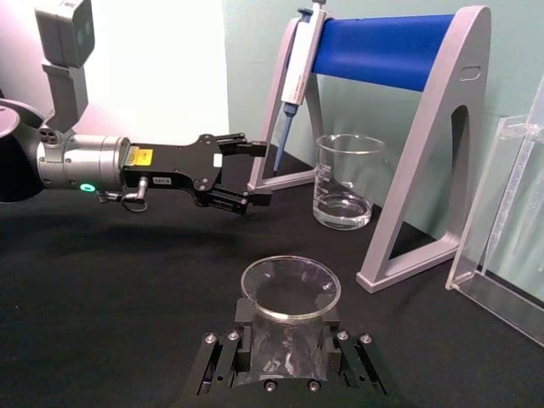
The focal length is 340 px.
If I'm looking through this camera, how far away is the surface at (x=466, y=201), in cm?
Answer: It's 38.1 cm away.
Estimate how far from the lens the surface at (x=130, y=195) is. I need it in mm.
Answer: The depth is 318 mm.
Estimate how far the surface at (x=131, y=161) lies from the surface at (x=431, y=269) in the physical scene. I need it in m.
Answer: Straight line: 0.356 m.
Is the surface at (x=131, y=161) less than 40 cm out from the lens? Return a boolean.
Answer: true
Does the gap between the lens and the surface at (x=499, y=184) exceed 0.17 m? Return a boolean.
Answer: true
